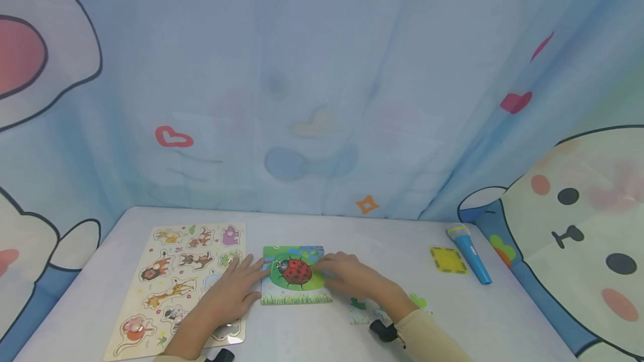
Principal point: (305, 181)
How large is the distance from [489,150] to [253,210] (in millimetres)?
615

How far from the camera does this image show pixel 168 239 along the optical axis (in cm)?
58.6

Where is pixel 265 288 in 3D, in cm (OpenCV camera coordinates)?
(-8.5, 25.3, 52.4)

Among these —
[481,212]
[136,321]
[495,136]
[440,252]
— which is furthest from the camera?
[481,212]

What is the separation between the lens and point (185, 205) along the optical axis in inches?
26.23

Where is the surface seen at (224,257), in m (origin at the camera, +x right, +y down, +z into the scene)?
(-0.186, 0.195, 0.571)

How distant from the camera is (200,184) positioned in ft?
1.97

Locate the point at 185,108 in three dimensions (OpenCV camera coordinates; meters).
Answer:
(-0.219, -0.149, 0.452)

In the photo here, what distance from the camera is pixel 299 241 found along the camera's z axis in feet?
2.10

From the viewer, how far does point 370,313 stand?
510mm

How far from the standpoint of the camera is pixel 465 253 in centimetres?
64.0

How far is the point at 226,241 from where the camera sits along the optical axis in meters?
0.60

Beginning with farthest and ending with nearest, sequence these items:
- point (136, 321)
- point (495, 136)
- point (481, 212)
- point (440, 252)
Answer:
1. point (481, 212)
2. point (440, 252)
3. point (495, 136)
4. point (136, 321)

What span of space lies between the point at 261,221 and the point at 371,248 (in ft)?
1.00

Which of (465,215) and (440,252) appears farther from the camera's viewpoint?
(465,215)

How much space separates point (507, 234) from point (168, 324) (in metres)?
0.83

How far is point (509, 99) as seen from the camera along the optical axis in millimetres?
500

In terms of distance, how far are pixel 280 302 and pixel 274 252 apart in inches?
5.06

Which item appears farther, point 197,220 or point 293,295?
point 197,220

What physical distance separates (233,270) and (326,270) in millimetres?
201

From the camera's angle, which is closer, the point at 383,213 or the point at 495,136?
the point at 495,136

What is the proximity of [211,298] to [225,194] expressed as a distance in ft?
0.92

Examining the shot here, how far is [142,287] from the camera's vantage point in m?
0.49
